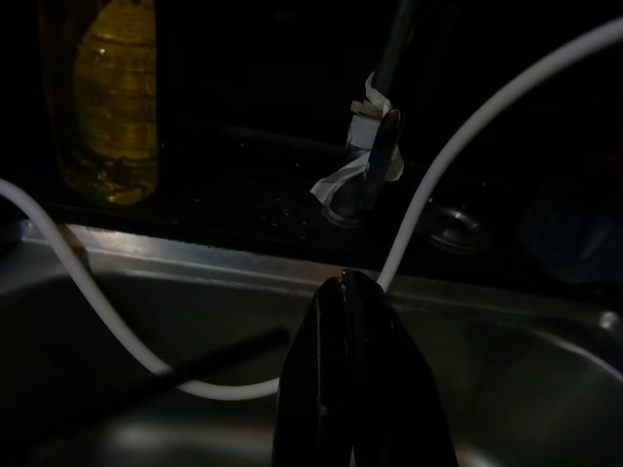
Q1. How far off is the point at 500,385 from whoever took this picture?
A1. Roughly 339 millimetres.

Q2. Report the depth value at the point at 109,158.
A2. Roughly 307 millimetres.

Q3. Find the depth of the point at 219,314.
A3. Roughly 309 millimetres.

